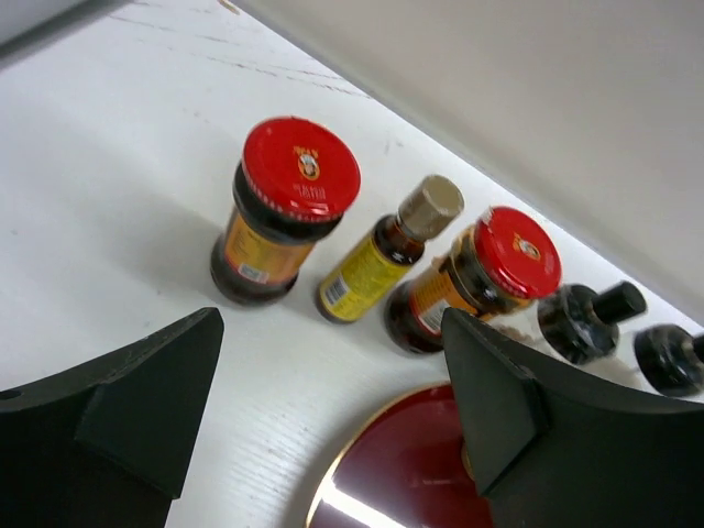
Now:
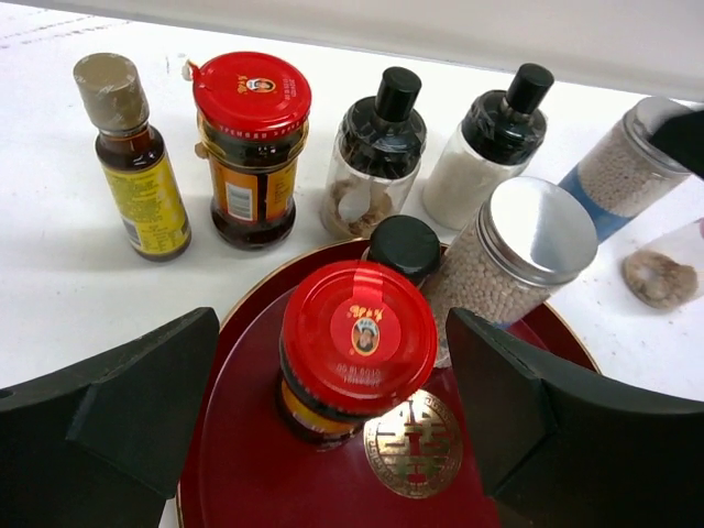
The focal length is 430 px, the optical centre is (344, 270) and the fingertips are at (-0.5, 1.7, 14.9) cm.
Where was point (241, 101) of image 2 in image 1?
[510, 255]
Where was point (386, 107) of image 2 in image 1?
[606, 310]
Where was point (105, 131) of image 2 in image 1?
[403, 229]
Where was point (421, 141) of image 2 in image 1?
[613, 346]
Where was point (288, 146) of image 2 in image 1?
[515, 304]
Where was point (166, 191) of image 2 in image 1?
[394, 283]
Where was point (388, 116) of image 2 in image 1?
[603, 316]
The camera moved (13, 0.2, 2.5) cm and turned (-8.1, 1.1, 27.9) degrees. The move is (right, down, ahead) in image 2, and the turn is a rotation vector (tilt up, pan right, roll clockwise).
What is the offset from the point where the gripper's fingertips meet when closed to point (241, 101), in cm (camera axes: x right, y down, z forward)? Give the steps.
Match in image 1: (510, 255)
Lens distortion: small
With the camera's turn undone = (510, 255) rotated by (8.1, -1.1, -27.9) degrees = (464, 120)
Parallax in x = 464 − 241 = 223 px
Pixels from centre = 464 − 344 = 120 px
Depth = (focal length × move right − pixels from centre × move ahead) ÷ parallax = (430 × 13 − 120 × 2.5) ÷ 223 = (5590 − 300) ÷ 223 = 5290 ÷ 223 = 23.7 cm
Right of the camera = (x − centre x) × depth ÷ focal length = (241 − 344) × 23.7 ÷ 430 = -5.7 cm
Down from the camera = (y − centre y) × depth ÷ focal length = (101 − 270) × 23.7 ÷ 430 = -9.3 cm
Offset = (right, down, depth) − fingertips = (-5.7, -9.3, 23.7) − (-0.5, 1.7, 14.9) = (-5.2, -11.0, 8.8) cm
Is that point where the fingertips would close? no
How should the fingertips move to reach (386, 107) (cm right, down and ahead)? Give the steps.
Match in image 1: (606, 310)
Lens distortion: small
With the camera's turn undone = (606, 310) rotated by (8.1, -1.1, -27.9) degrees = (573, 125)
Parallax in x = 573 − 386 = 187 px
Pixels from centre = 573 − 344 = 229 px
Depth = (focal length × move right − pixels from centre × move ahead) ÷ parallax = (430 × 13 − 229 × 2.5) ÷ 187 = (5590 − 572.5) ÷ 187 = 5017.5 ÷ 187 = 26.8 cm
Right of the camera = (x − centre x) × depth ÷ focal length = (386 − 344) × 26.8 ÷ 430 = 2.6 cm
Down from the camera = (y − centre y) × depth ÷ focal length = (107 − 270) × 26.8 ÷ 430 = -10.2 cm
Offset = (right, down, depth) − fingertips = (2.6, -10.2, 26.8) − (-0.5, 1.7, 14.9) = (3.1, -11.9, 11.9) cm
Is that point where the fingertips would close? no
